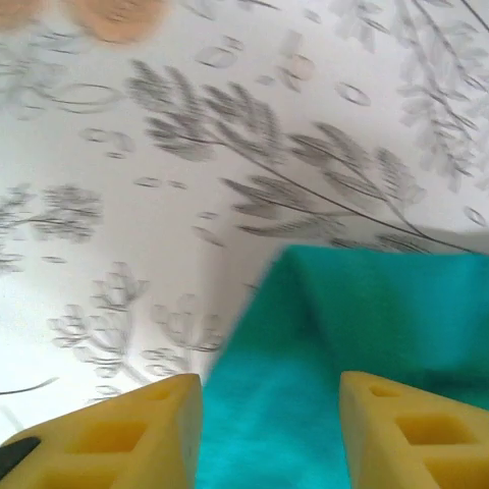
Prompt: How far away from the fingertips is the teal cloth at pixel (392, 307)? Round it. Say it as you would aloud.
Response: four centimetres

